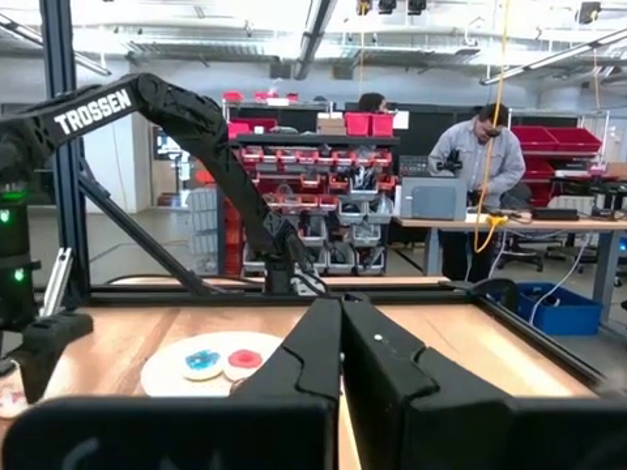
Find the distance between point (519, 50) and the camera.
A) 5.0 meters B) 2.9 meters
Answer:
A
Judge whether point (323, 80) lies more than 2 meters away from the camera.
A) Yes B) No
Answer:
A
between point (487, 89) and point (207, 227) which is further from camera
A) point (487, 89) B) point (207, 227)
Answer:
A
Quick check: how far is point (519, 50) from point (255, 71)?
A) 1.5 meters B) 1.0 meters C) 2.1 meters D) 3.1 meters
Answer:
D
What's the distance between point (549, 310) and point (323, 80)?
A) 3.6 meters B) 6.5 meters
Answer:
A
